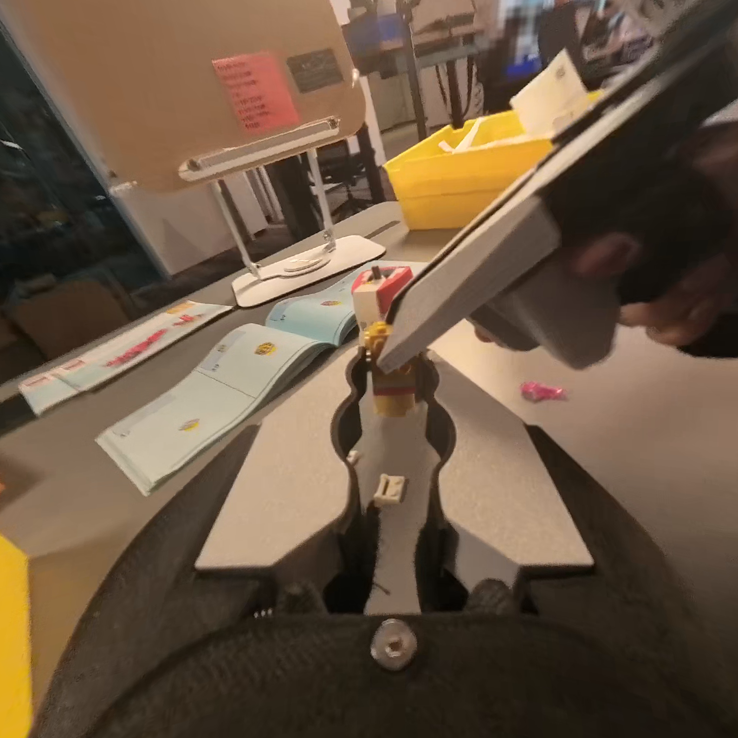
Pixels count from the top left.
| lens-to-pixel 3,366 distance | 240.6 centimeters |
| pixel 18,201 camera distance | 348.2 centimeters |
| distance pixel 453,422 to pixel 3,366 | 317.2 centimeters |
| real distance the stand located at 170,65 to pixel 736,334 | 58.4 centimeters |
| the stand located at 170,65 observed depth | 46.0 centimeters |
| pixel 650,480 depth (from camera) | 17.1 centimeters |
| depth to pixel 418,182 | 55.3 centimeters |
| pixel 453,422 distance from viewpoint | 9.5 centimeters |
